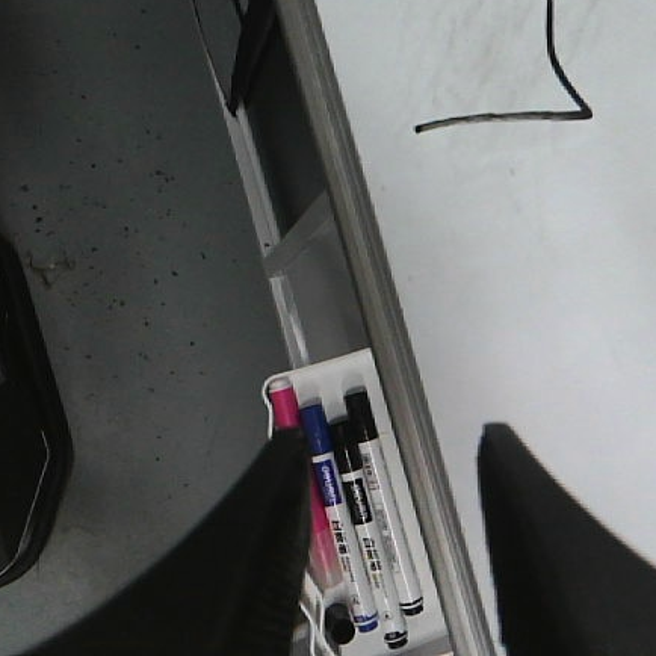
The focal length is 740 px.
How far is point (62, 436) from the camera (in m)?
0.985
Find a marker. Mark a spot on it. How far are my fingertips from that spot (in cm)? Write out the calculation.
Where the fingertips would meet: pixel (406, 478), depth ≈ 11.7 cm
Marker: pixel (357, 399), depth ≈ 48.2 cm
Forward = object depth − fingertip depth = 48.2 − 11.7 = 36.5 cm
Right of the fingertips ≈ -3.0 cm
Down from the fingertips ≈ 4.8 cm
Distance = √(forward² + right² + down²) = √(36.5² + (-3.0)² + 4.8²) = 36.9 cm
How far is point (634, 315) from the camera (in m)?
0.281
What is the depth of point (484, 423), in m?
0.318
